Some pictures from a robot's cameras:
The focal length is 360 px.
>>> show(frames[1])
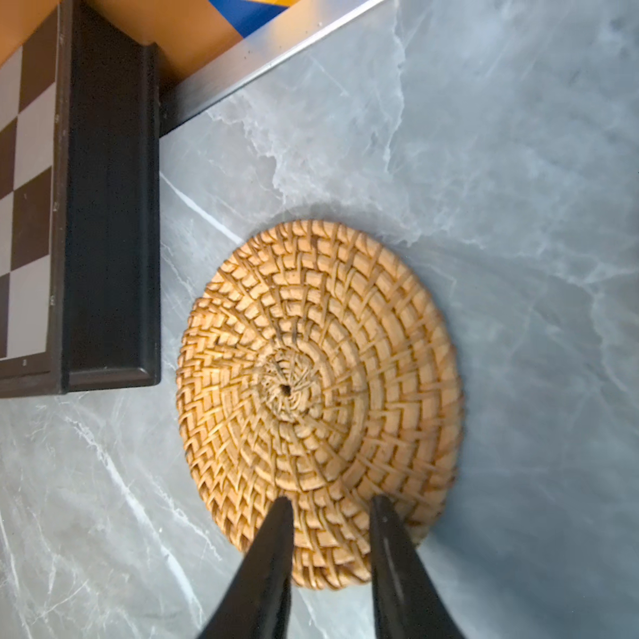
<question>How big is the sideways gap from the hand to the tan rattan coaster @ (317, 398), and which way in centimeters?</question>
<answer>left 0.3 cm</answer>
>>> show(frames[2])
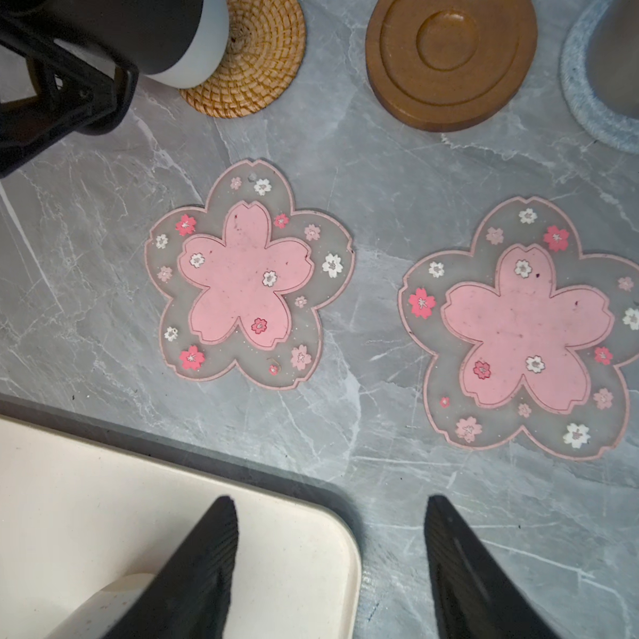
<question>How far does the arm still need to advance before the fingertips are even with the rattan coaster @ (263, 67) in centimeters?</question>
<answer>24.5 cm</answer>
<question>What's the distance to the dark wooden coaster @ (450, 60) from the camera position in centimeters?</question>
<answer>24.0 cm</answer>
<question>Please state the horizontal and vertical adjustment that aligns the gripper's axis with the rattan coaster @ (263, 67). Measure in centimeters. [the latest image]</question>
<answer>left 4.5 cm, up 11.7 cm</answer>
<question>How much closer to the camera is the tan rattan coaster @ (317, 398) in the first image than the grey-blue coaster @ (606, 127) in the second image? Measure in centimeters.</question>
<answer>11.2 cm</answer>
